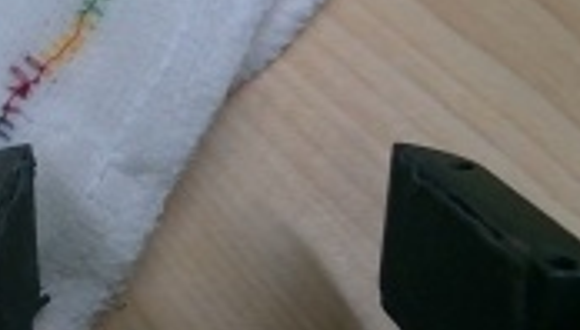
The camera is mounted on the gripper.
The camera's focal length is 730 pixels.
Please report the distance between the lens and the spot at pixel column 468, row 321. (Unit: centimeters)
Approx. 7.9 cm.
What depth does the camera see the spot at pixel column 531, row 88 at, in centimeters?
Approx. 14.4 cm.
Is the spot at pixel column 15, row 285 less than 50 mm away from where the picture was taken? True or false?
False.
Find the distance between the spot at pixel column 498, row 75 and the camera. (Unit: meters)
Approx. 0.143 m.
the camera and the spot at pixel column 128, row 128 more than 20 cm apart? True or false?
False.
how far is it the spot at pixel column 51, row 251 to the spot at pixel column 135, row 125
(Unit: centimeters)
Approx. 2.5 cm.
